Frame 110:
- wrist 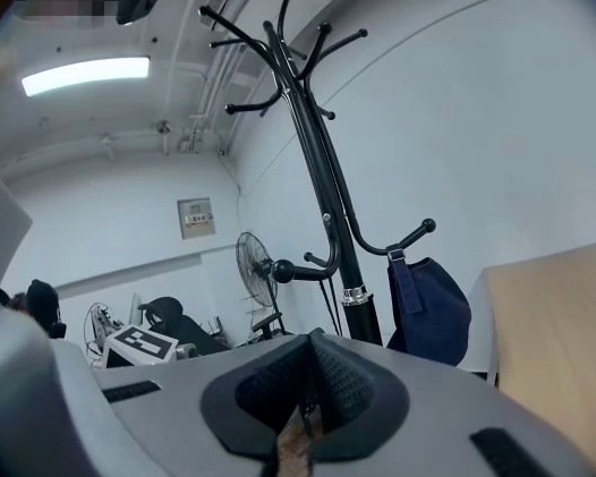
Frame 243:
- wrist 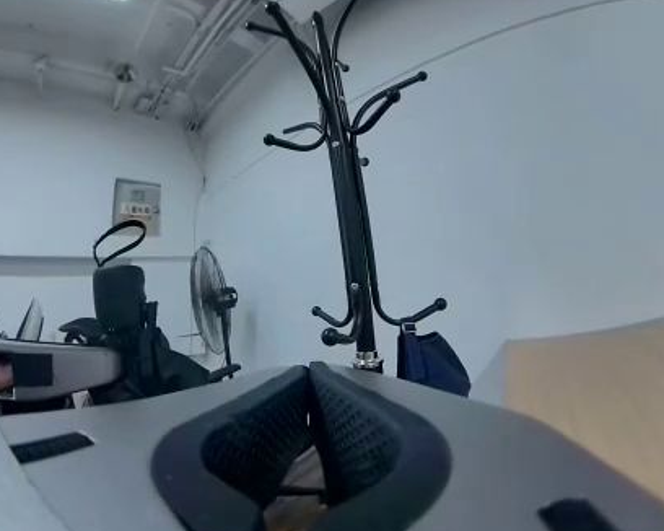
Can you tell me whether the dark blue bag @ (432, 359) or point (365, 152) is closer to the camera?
dark blue bag @ (432, 359)
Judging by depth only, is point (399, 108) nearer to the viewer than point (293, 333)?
Yes.
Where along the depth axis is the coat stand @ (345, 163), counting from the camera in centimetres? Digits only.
45.5
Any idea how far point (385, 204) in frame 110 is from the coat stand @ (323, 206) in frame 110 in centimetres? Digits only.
98.8
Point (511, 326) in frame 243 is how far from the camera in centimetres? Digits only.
105.5
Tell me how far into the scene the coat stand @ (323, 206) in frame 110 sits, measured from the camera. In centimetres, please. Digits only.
27.3
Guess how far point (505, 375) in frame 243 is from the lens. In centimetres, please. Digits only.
105.1
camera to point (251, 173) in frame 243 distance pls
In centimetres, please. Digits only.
210.0
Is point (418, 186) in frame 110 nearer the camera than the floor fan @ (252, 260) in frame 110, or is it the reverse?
point (418, 186) in frame 110
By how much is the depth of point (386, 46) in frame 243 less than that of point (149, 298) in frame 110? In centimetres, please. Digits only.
50.5
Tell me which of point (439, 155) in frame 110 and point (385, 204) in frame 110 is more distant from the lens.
point (385, 204) in frame 110
